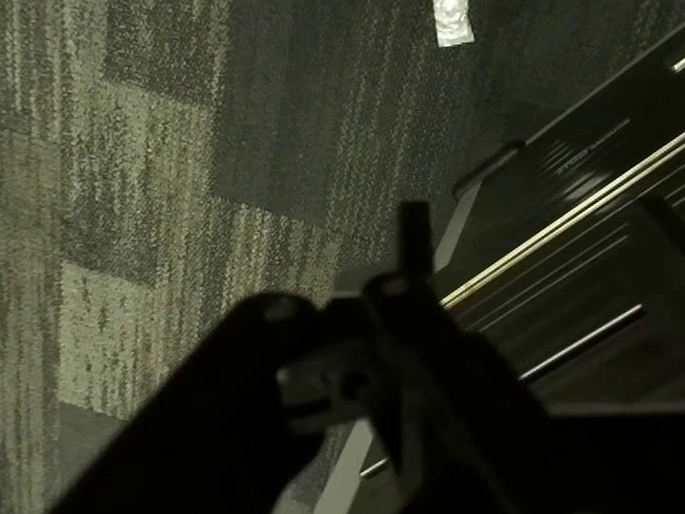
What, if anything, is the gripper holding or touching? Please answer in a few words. Nothing that can be clearly seen.
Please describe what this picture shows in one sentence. A dark gripper is seen from above a patterned carpet in grey and beige tones, with a small shiny whitish item near the top and a dark structure with light metallic bars on the right.
Tell me if the white scrap near (452, 19) is farther away than pixel (214, 117). Format: JSON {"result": false}
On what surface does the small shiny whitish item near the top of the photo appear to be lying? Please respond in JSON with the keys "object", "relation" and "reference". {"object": "small shiny whitish item", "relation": "on", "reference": "carpet"}
